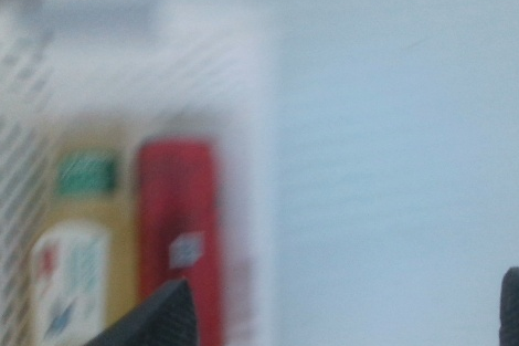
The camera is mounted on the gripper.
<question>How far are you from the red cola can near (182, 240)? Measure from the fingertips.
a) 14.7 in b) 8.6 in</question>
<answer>b) 8.6 in</answer>
